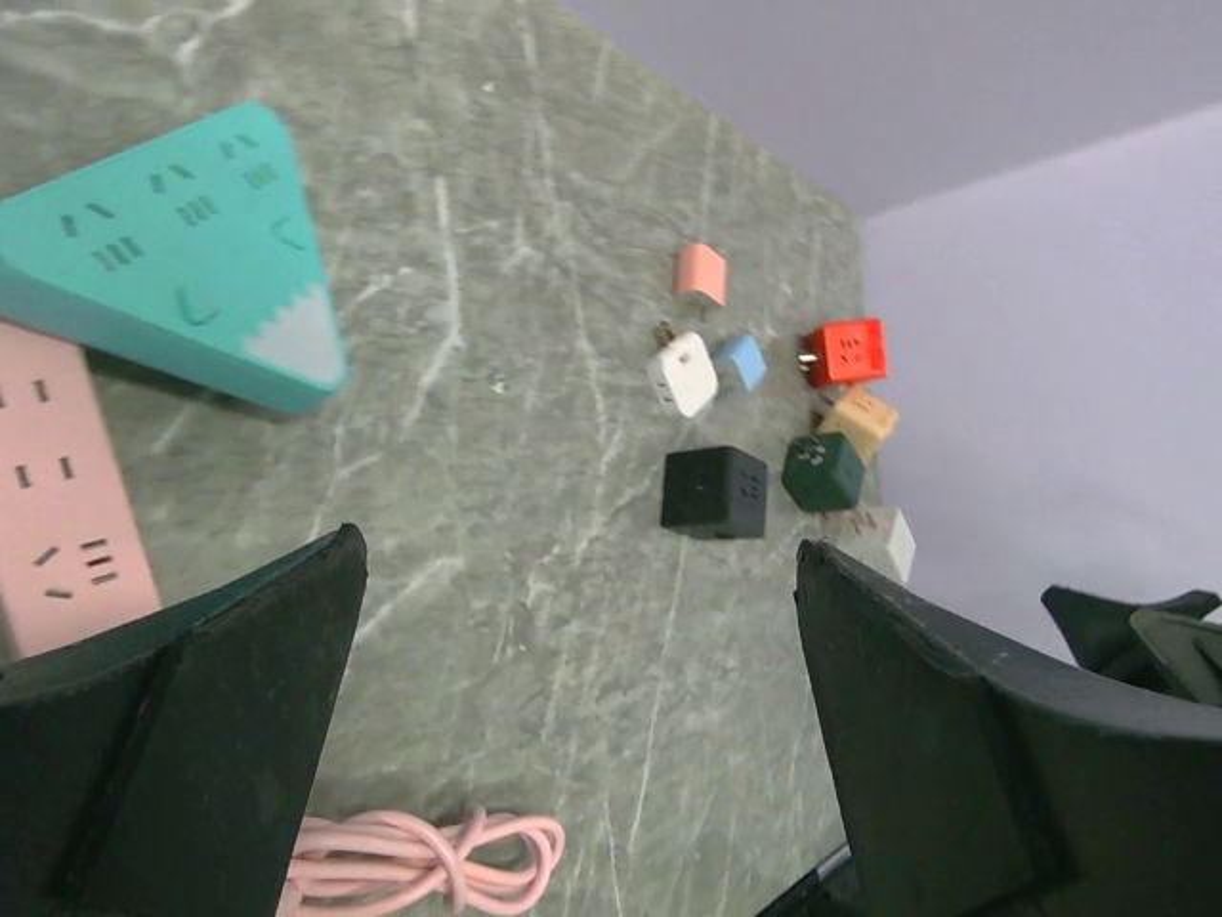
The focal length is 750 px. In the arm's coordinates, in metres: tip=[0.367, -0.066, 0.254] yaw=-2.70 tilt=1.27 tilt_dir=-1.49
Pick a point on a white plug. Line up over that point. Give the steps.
White plug: at (680, 367)
Going straight down, the gripper lands at: (157, 588)
Error right in the image ≈ 0.339 m
Error up in the image ≈ 0.189 m
Image right, in the arm's axes = (cos(yaw), sin(yaw)) = (cos(-2.70), sin(-2.70)) = (-0.904, -0.427)
Image up, in the arm's axes = (-sin(yaw), cos(yaw)) = (0.427, -0.904)
Move = error right · image right + error up · image up = 0.339 · (-0.904, -0.427) + 0.189 · (0.427, -0.904) = (-0.226, -0.316) m
Goal = tip + move = (0.367, -0.066) + (-0.226, -0.316) = (0.141, -0.382) m
Length of the move = √((-0.226)² + (-0.316)²) = 0.388 m
Lined up already (within 0.02 m)? 0.388 ≥ 0.02, so no
